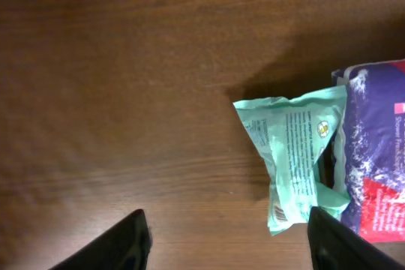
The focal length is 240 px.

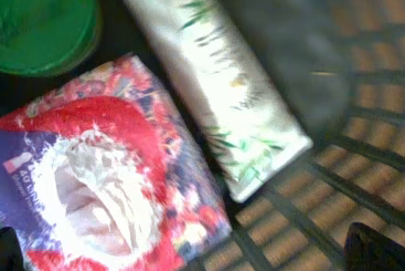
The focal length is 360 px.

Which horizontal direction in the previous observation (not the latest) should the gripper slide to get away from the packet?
Left.
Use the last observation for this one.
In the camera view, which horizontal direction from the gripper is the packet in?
Left.
